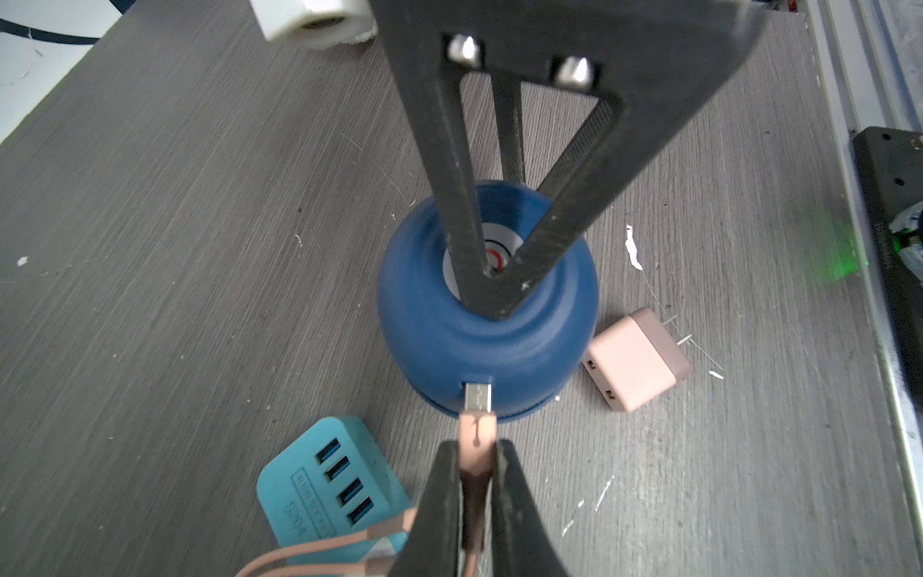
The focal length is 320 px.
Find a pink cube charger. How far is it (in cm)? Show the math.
Position in the image: (636, 363)
Endpoints: (596, 384), (672, 336)
Apparent size = sqrt((672 - 596)^2 + (384 - 336)^2) = 90 px
True size ≈ 5.0 cm
Depth = focal length * true size / apparent size = 320 * 5.0 / 90 = 17.8 cm
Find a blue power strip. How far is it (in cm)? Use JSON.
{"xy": [328, 489], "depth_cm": 15.5}
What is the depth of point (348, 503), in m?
0.153
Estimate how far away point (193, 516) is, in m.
0.180
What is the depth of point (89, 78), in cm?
32.0
